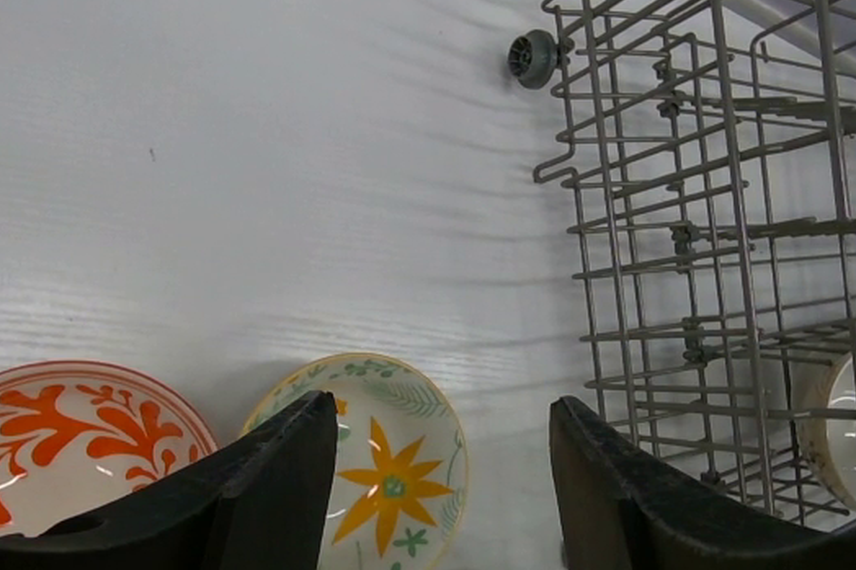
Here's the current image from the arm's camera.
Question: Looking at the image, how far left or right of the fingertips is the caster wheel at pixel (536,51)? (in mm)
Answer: right 48

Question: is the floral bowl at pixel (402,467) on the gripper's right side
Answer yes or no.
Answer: No

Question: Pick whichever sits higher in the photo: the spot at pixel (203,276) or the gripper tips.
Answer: The spot at pixel (203,276)

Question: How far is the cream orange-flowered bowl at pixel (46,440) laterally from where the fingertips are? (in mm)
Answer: left 171

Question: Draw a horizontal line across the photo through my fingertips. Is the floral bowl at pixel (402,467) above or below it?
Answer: Below

